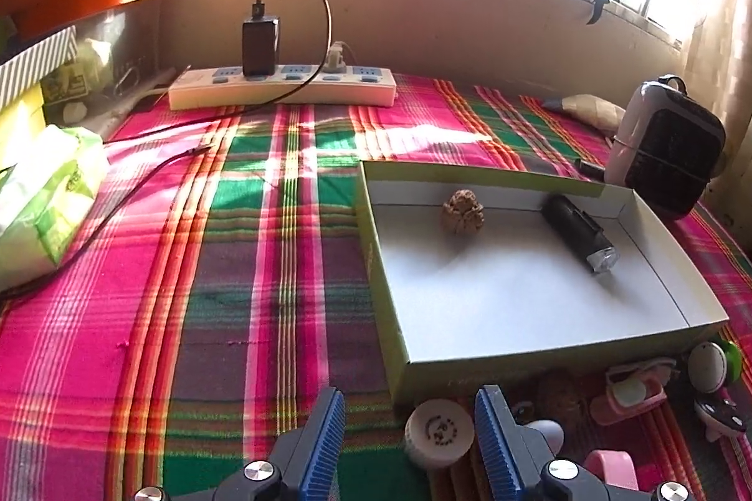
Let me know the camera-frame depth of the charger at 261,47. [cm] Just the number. 32.2
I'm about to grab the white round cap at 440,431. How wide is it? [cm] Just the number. 3.0
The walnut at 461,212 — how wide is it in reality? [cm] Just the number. 2.6
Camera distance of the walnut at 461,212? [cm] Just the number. 22.9
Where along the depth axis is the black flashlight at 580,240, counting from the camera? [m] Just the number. 0.250
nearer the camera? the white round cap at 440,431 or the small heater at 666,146 white round cap
